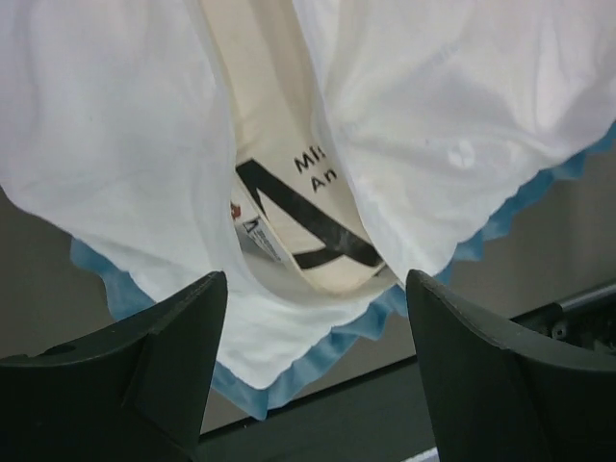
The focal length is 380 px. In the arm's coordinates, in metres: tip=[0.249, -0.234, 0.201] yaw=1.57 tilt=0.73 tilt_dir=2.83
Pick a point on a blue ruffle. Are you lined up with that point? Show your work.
Blue ruffle: pixel (127, 300)
Where the gripper would land, going straight down: (274, 232)
Error right in the image: about -0.108 m
Error up in the image: about -0.058 m
Image right, in the arm's axes = (cos(yaw), sin(yaw)) = (cos(1.57), sin(1.57)) = (0.001, 1.000)
Image up, in the arm's axes = (-sin(yaw), cos(yaw)) = (-1.000, 0.001)
Move = error right * image right + error up * image up = -0.108 * (0.001, 1.000) + (-0.058) * (-1.000, 0.001) = (0.058, -0.108) m
New position = tip + move = (0.249, -0.234) + (0.058, -0.108) = (0.307, -0.342) m
Distance to move = sqrt(0.058^2 + (-0.108)^2) = 0.123 m
Lined up (within 0.02 m)? 0.123 >= 0.02, so no
